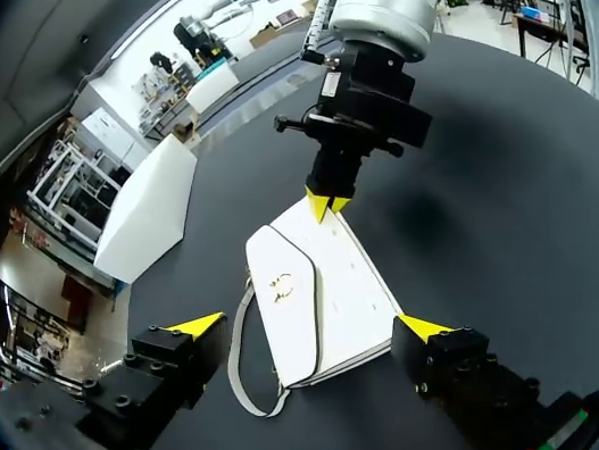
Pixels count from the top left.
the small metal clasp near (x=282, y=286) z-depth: 10.0 inches
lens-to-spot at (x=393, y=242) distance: 10.9 inches
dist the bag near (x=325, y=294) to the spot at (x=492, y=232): 8.2 inches
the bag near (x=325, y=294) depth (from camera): 8.8 inches
